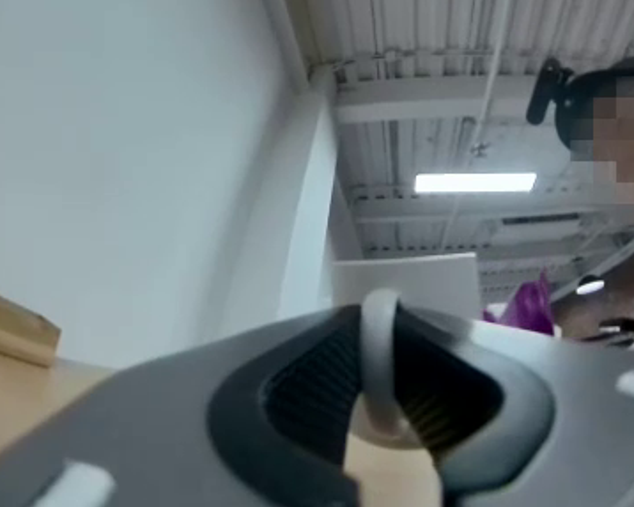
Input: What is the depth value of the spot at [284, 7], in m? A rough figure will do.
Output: 1.10 m.
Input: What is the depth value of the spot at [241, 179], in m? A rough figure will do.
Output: 1.24 m.
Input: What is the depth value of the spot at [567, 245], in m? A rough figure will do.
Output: 3.53 m.
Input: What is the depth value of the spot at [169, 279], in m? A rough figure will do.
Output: 0.90 m.
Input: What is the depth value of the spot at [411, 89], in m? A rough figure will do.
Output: 1.69 m.
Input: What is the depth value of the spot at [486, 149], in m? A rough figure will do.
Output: 1.70 m.
